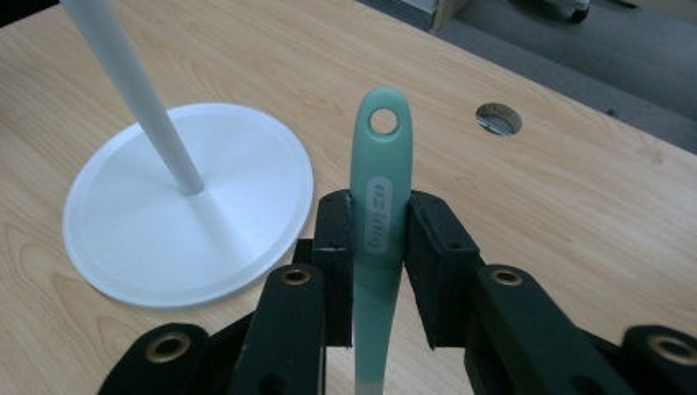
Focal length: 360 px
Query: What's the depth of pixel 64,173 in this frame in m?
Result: 0.32 m
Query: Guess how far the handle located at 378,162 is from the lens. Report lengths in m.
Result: 0.09 m
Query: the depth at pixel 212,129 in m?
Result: 0.34 m
